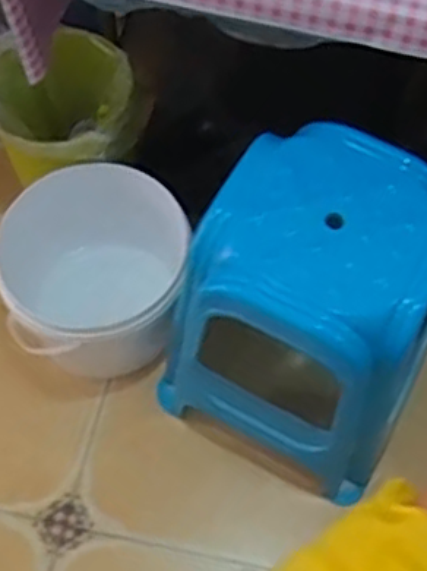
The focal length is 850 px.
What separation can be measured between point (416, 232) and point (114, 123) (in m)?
0.501

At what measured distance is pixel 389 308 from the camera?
0.974 meters

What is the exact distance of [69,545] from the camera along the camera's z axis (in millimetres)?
1258

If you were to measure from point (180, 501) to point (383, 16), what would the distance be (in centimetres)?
75.6

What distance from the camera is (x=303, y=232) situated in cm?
98.5

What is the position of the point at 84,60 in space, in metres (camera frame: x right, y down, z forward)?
(-0.202, -0.352, 1.319)

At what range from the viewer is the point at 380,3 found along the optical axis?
877 millimetres

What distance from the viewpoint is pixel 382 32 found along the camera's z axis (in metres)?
0.887

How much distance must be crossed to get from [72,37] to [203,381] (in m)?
0.563

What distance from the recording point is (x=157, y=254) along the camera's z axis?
128.7cm

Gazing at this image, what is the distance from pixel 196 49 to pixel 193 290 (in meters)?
0.527

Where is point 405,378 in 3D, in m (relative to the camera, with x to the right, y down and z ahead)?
(0.258, 0.122, 1.140)

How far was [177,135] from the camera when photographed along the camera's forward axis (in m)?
1.464

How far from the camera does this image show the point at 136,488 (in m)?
1.285

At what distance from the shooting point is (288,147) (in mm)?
1045

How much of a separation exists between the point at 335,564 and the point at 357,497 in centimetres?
93.6

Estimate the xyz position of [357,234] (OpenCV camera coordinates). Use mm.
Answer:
(168, -59, 978)
